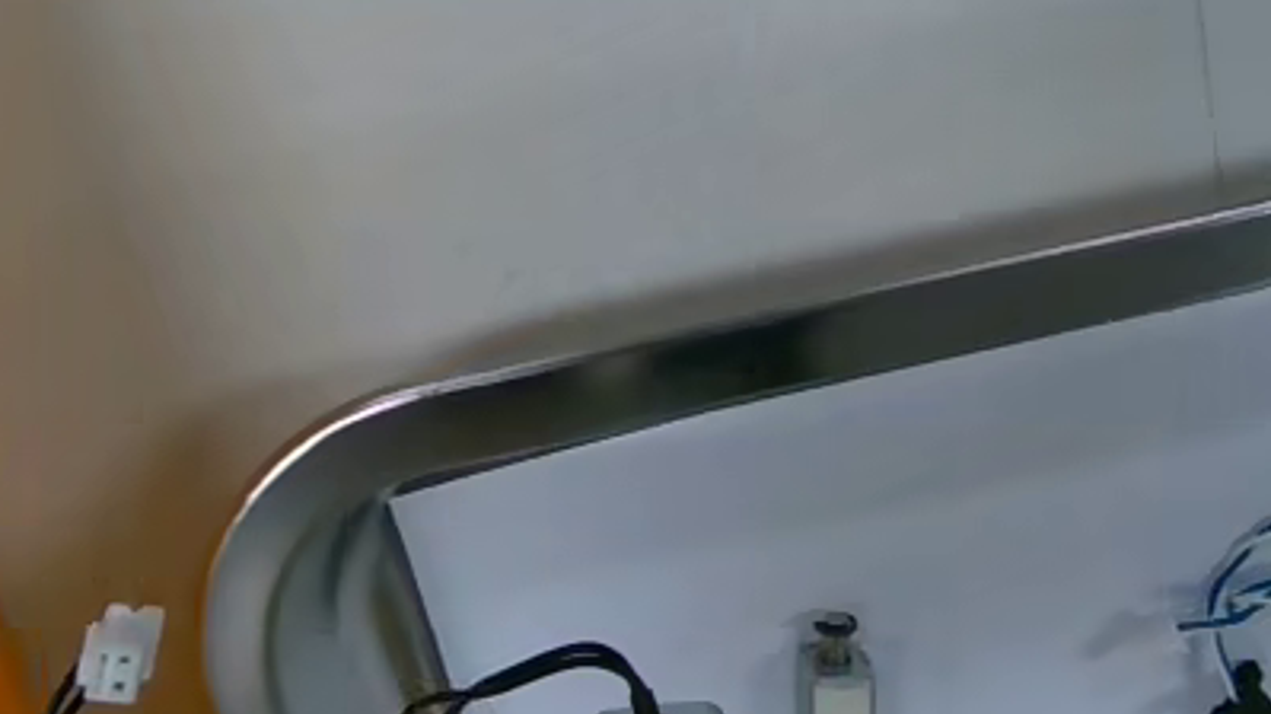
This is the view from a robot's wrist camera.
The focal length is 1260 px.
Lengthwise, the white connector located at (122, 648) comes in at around 1.5 cm.
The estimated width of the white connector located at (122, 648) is 1.0 cm.
